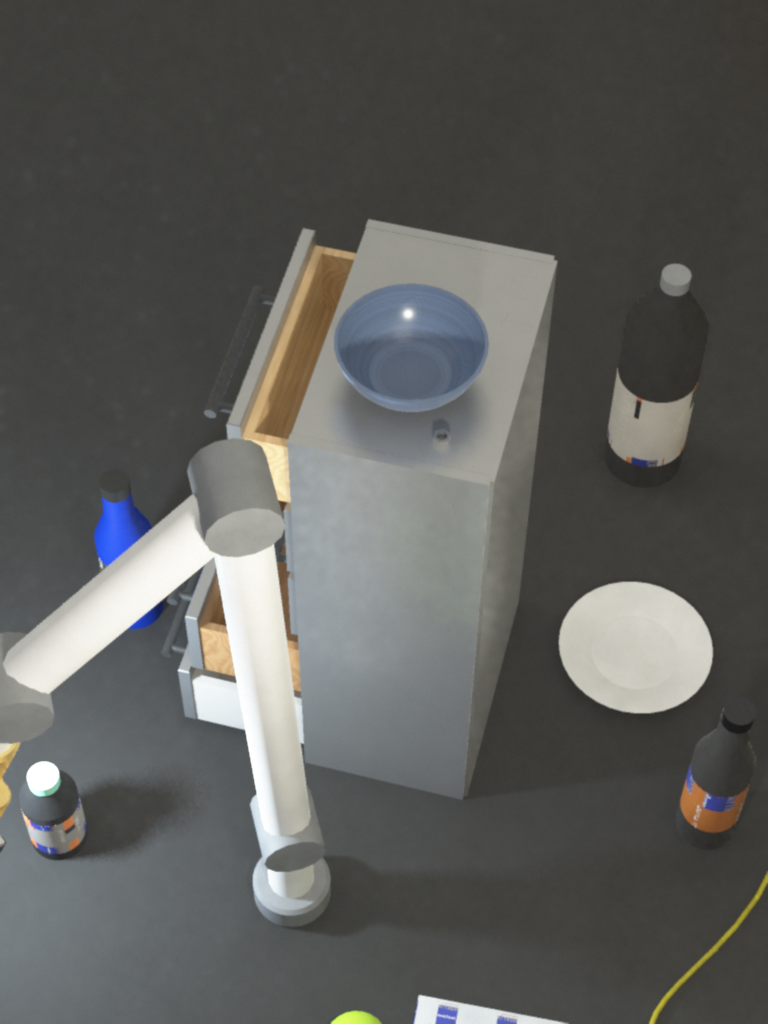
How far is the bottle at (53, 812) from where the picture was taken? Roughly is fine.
The camera is 1.9 metres from the bottle at (53, 812).

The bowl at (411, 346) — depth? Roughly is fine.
Roughly 1.7 metres from the viewpoint.

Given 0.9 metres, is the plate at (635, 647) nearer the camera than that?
no

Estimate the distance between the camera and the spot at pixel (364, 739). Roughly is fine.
The camera is 2.0 metres from the spot at pixel (364, 739).

